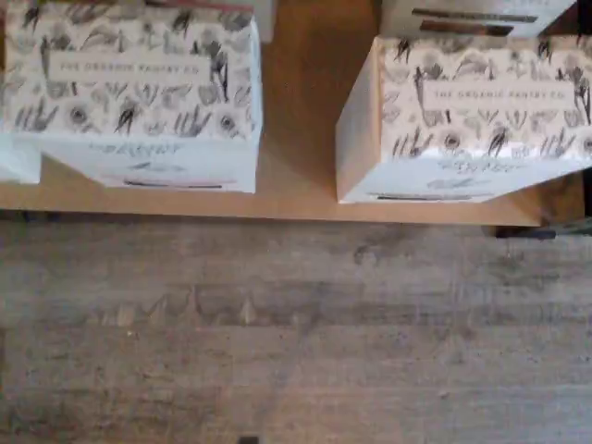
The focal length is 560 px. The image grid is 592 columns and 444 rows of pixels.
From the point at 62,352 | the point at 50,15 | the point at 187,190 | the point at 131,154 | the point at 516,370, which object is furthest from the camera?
the point at 516,370

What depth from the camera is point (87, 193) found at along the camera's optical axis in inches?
17.56

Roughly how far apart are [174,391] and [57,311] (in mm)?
127

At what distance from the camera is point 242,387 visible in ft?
1.667

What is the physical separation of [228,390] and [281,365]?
5.2 cm

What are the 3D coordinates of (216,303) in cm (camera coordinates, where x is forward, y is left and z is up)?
(51.5, 8.1, -6.6)

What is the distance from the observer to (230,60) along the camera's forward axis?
27.2 centimetres

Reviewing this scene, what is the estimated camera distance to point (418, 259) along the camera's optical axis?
0.536m

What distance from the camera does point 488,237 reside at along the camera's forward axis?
21.43 inches

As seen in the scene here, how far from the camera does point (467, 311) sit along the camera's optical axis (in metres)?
0.534

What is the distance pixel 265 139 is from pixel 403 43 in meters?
0.201

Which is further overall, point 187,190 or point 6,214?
point 6,214

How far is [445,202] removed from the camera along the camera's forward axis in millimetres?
454

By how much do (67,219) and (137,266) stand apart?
0.251 feet

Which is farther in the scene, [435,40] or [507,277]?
[507,277]

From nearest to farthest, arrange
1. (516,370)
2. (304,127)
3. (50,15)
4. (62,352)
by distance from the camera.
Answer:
(50,15) → (304,127) → (62,352) → (516,370)

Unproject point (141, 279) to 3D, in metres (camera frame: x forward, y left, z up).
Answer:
(0.511, 0.148, -0.043)

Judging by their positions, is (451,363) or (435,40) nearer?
(435,40)

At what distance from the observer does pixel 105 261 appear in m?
0.510

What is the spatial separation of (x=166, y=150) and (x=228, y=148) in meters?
0.034

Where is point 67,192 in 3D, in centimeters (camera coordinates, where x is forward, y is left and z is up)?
(44.5, 18.8, 3.1)

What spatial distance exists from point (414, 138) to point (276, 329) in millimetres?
287

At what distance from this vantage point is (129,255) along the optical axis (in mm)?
513
